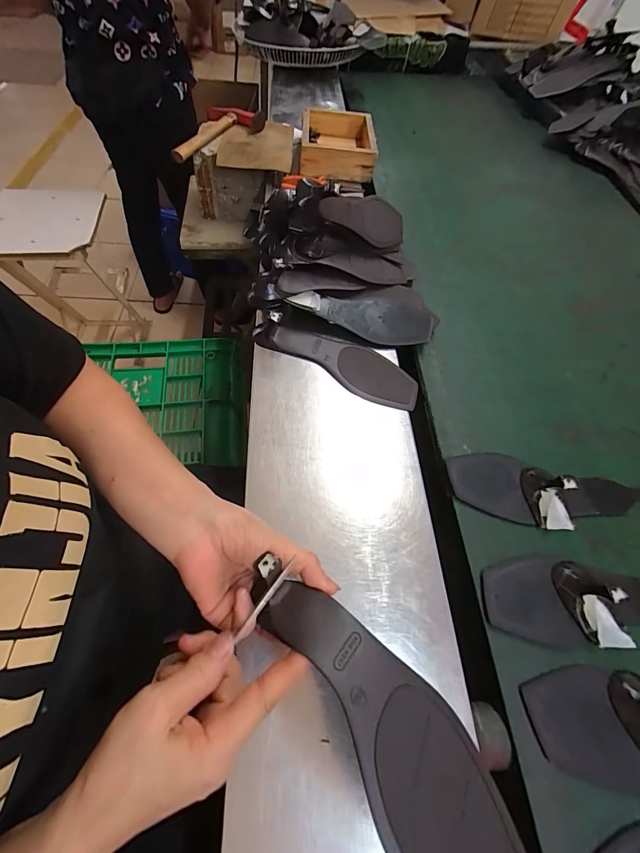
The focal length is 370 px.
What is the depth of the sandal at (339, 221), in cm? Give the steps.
Opposite edges: (264, 213), (402, 221)
Physical size ≈ 20.5 cm
Size in the image = √((402 - 264)² + (221 - 213)²) = 138 px
Distance from the camera = focal length · physical size / size in the image = 370 · 20.5 / 138 = 55.0 cm
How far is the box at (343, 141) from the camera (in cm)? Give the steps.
Opposite edges: (300, 145), (377, 145)
Physical size ≈ 16.1 cm
Size in the image = 377 - 300 = 77 px
Distance from the camera = focal length · physical size / size in the image = 370 · 16.1 / 77 = 77.4 cm
